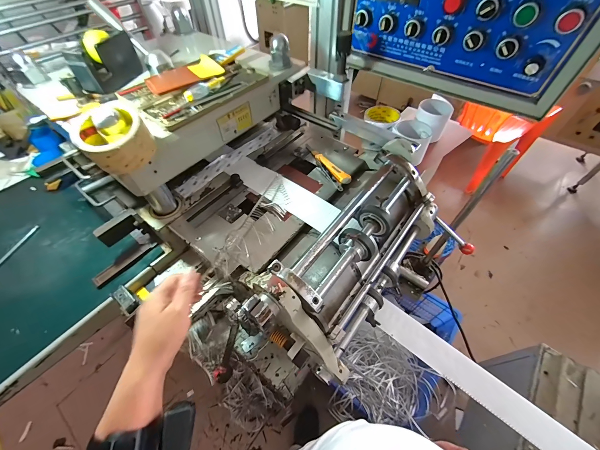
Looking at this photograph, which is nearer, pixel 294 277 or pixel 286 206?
pixel 294 277

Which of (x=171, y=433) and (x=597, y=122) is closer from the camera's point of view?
(x=171, y=433)

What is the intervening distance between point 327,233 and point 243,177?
0.25 m

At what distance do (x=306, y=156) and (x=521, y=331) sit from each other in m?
1.48

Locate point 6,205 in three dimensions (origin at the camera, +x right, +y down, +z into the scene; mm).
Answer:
(-728, -49, 633)

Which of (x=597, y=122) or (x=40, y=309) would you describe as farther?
(x=597, y=122)

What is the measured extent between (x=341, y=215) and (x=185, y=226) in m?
0.31

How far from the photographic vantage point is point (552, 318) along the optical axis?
1.32 m

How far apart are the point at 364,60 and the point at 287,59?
170 millimetres

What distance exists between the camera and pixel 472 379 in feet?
1.78

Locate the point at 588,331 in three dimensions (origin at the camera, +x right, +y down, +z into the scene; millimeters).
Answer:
(1421, 524, 1261)

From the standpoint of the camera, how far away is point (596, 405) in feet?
2.05

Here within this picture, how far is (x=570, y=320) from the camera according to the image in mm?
1301

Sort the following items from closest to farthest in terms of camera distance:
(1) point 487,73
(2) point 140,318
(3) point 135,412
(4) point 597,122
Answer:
(3) point 135,412
(2) point 140,318
(1) point 487,73
(4) point 597,122

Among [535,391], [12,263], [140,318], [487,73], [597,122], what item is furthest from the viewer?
[597,122]

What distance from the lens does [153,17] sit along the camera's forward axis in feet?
6.47

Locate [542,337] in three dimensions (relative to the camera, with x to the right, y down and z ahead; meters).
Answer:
(1.200, 0.557, 1.263)

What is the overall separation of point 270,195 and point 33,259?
50.1 centimetres

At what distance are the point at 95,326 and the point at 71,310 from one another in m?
0.05

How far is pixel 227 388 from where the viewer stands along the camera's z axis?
1.12 meters

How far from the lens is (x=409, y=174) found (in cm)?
53.7

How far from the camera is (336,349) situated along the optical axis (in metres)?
0.48

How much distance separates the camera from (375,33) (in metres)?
0.53
